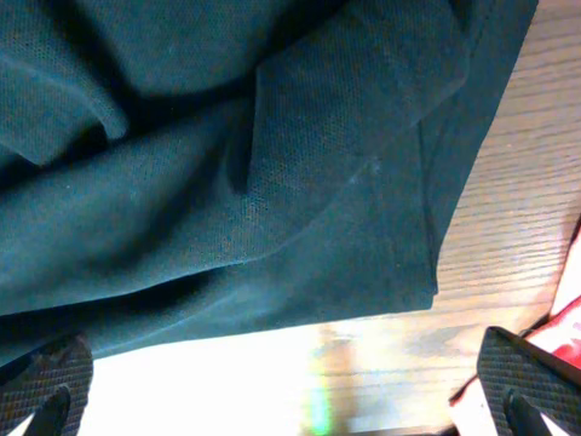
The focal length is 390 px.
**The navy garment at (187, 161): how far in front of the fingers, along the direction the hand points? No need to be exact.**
approximately 53 millimeters

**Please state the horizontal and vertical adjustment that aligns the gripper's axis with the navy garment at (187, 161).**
left: 31 millimeters, then up: 34 millimeters

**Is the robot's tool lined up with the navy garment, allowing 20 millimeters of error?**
no

